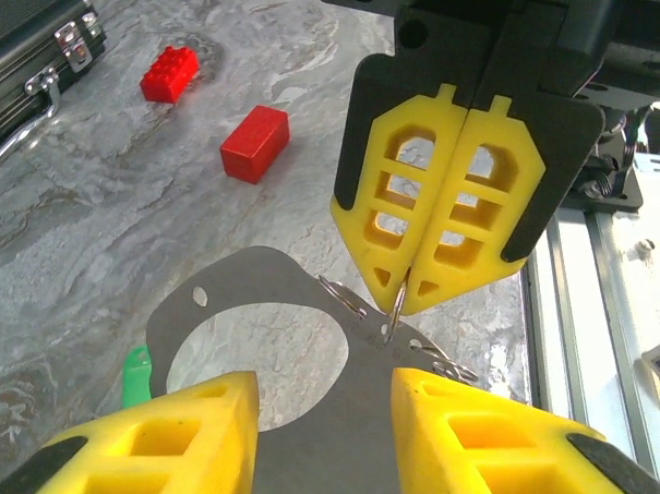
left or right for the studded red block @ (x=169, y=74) The answer is left.
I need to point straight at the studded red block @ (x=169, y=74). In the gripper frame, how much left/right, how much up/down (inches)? Move 5.7 in to the left and 1.3 in up.
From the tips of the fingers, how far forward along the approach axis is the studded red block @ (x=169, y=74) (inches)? Roughly 14.2 in.
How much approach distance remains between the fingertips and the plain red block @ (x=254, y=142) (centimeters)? Something like 26.0 cm.
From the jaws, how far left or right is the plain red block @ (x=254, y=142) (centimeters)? 5.2 cm to the left, roughly.
